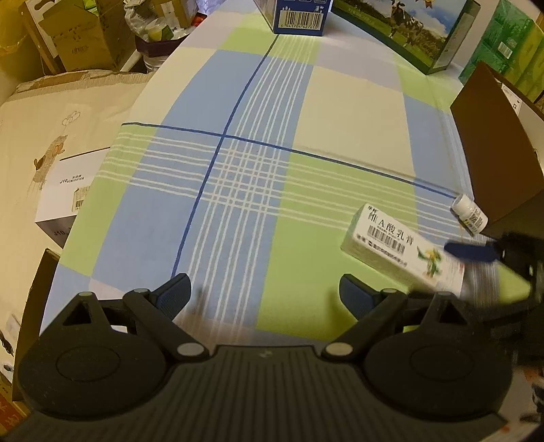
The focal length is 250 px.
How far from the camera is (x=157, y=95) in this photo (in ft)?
0.895

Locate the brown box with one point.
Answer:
(499, 142)

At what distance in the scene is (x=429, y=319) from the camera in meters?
0.066

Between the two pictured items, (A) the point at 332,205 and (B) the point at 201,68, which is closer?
(A) the point at 332,205

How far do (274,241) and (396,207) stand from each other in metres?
0.133

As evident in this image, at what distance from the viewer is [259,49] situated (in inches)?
12.90

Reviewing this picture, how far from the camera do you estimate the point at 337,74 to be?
317 millimetres

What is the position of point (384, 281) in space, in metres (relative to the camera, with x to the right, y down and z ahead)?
(0.106, 0.058, 0.203)

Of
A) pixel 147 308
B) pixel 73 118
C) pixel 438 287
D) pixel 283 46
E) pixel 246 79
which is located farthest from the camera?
pixel 73 118

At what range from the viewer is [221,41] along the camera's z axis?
1.087 feet

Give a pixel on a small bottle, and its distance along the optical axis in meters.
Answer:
(469, 213), 0.221 meters

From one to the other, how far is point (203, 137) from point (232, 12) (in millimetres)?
357

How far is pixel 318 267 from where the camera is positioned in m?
0.205

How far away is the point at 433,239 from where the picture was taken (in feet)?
0.737

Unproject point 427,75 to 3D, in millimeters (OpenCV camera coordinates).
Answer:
(314, -272, 364)

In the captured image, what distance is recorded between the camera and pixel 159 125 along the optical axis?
0.253 m

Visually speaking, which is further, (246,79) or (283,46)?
(283,46)

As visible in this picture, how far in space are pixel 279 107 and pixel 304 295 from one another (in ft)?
0.676

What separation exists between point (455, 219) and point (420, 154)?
9.3cm
